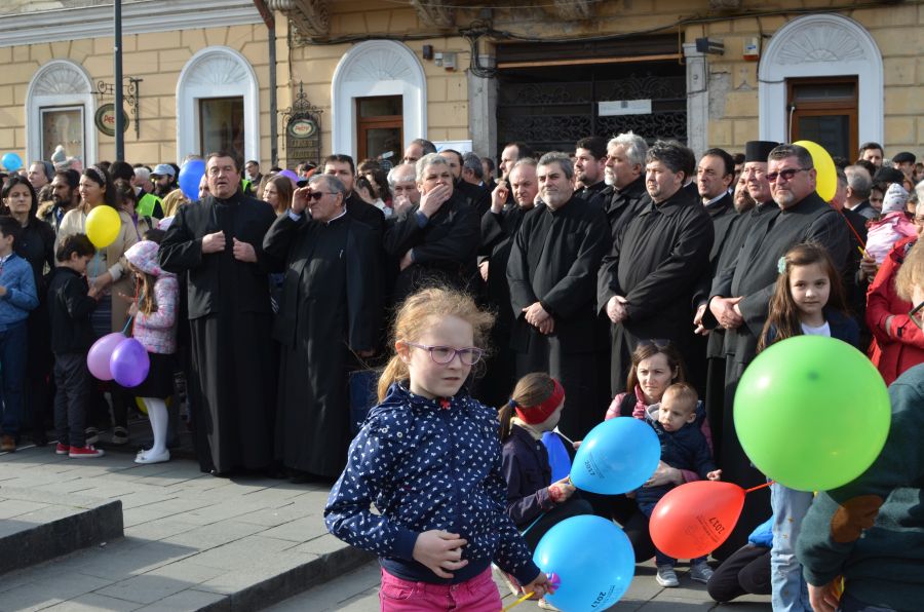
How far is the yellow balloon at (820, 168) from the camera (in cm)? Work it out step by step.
Edge pixels: (802, 140), (832, 201)
Physical size ≈ 38.1 cm
Apparent size = √((832 - 802)² + (201 - 140)²) = 68 px
Focal length ≈ 1190 px
Distance from the camera = focal length × physical size / apparent size = 1190 × 38.1 / 68 = 666.8 cm
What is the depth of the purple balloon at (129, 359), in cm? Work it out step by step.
Edge pixels: (129, 337), (129, 388)
Physical size ≈ 33.7 cm
Apparent size = 388 - 337 = 51 px
Distance from the camera = focal length × physical size / apparent size = 1190 × 33.7 / 51 = 786.3 cm
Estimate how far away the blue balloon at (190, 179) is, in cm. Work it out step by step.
Edge pixels: (197, 157), (187, 198)
Physical size ≈ 35.2 cm
Apparent size = √((197 - 187)² + (198 - 157)²) = 42 px
Distance from the camera = focal length × physical size / apparent size = 1190 × 35.2 / 42 = 997.3 cm
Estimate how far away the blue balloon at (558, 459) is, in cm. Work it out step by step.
Edge pixels: (551, 431), (564, 478)
Physical size ≈ 22.8 cm
Apparent size = √((564 - 551)² + (478 - 431)²) = 49 px
Distance from the camera = focal length × physical size / apparent size = 1190 × 22.8 / 49 = 553.7 cm
